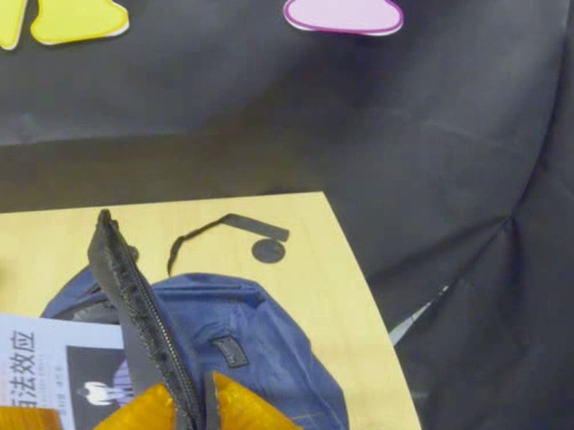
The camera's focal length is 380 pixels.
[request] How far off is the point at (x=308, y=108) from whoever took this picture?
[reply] Around 22.5 in.
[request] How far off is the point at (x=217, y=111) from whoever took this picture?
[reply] Around 21.4 in.
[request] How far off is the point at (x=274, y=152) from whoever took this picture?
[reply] Around 25.0 in.
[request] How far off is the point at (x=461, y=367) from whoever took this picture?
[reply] Around 32.9 in.
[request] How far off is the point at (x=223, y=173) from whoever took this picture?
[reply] Around 25.8 in.
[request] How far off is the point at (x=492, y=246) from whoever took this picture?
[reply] Around 30.0 in.
